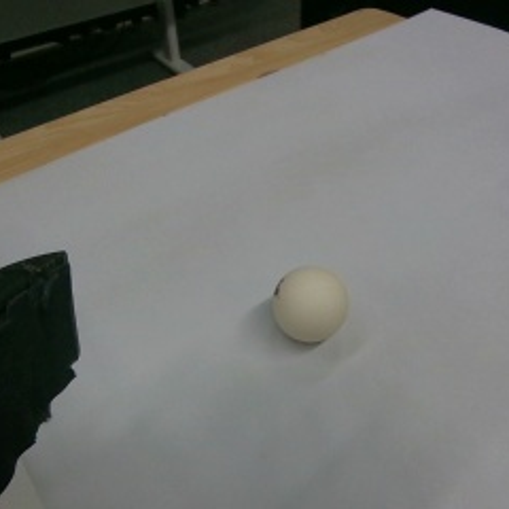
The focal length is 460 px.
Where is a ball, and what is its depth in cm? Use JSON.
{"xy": [310, 306], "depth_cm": 22.8}
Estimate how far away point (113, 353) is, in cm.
24.5
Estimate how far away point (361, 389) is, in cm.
23.1
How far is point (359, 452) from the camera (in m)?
0.209
